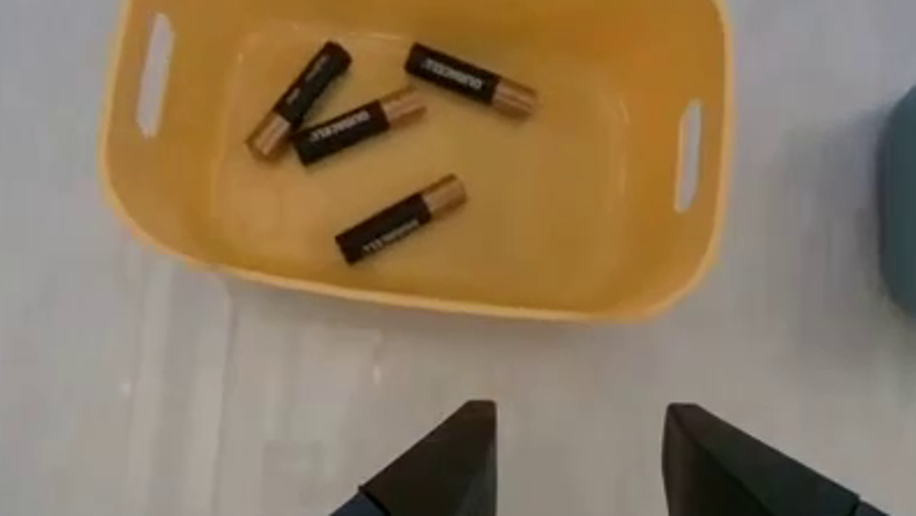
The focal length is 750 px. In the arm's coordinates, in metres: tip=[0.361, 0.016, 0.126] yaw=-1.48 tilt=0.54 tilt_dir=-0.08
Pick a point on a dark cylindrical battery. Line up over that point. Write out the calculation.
Dark cylindrical battery: at (387, 227)
Going straight down, the gripper lands at: (482, 445)
Offset right in the picture: about -0.030 m
Offset up in the picture: about 0.065 m
Picture right, in the arm's axes = (cos(yaw), sin(yaw)) = (cos(-1.48), sin(-1.48)) = (0.091, -0.996)
Picture up, in the arm's axes = (-sin(yaw), cos(yaw)) = (0.996, 0.091)
Move = offset right * picture right + offset up * picture up = -0.030 * (0.091, -0.996) + 0.065 * (0.996, 0.091) = (0.062, 0.036) m
Target = tip + move = (0.361, 0.016) + (0.062, 0.036) = (0.423, 0.052) m
Length of the move = sqrt(0.062^2 + 0.036^2) = 0.072 m
Lined up already (within 0.02 m)? 0.072 >= 0.02, so no
